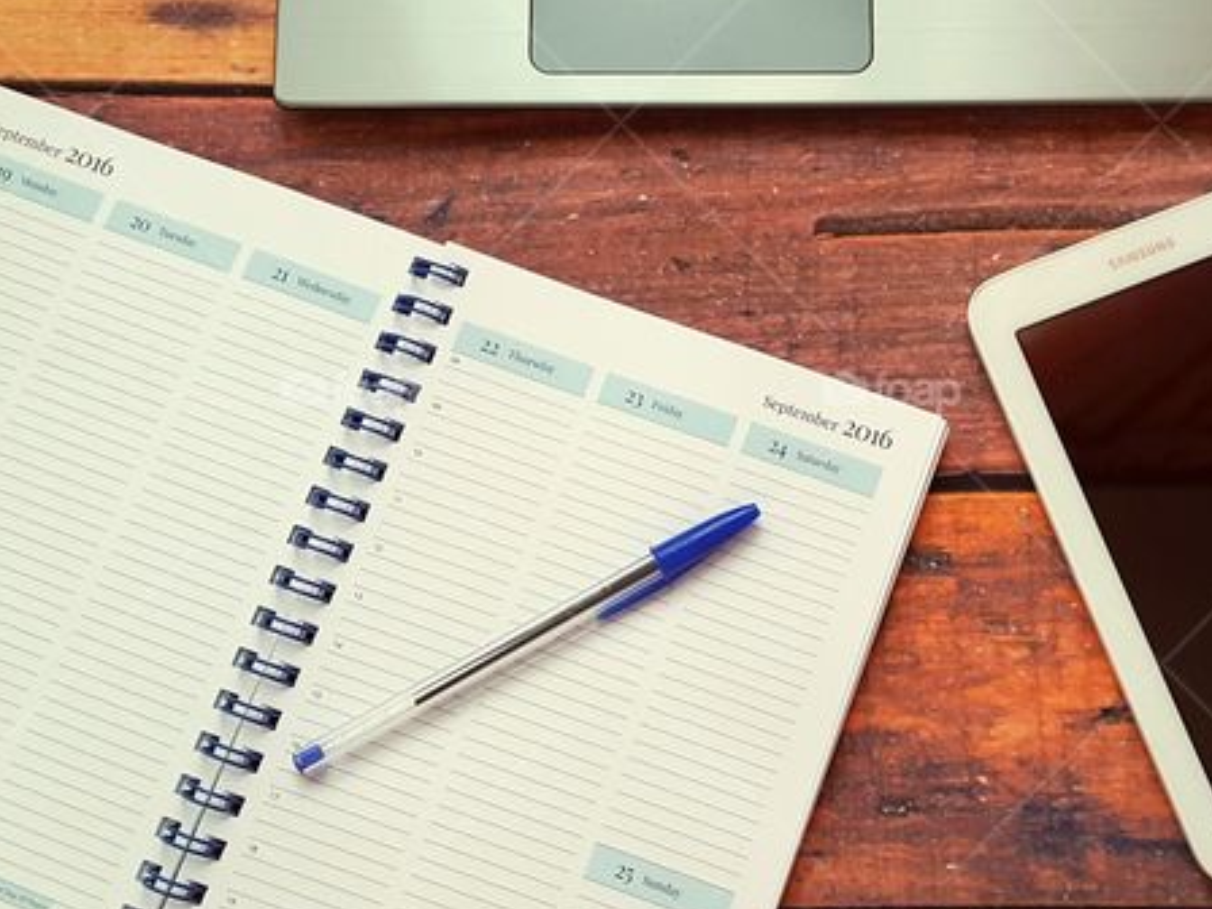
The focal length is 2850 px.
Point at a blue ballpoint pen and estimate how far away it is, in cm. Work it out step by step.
Pixel: (539, 631)
Endpoints: (296, 761), (756, 512)
Span in pixels = √((756 - 296)² + (761 - 512)²) = 523 px
True span ≈ 15.1 cm
Depth = focal length × true span / span in pixels = 2850 × 15.1 / 523 = 82.3 cm
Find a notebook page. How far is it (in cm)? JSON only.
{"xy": [17, 531], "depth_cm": 83.0}
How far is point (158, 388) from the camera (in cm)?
84.0
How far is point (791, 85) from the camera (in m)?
0.84
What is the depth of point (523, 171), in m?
0.86
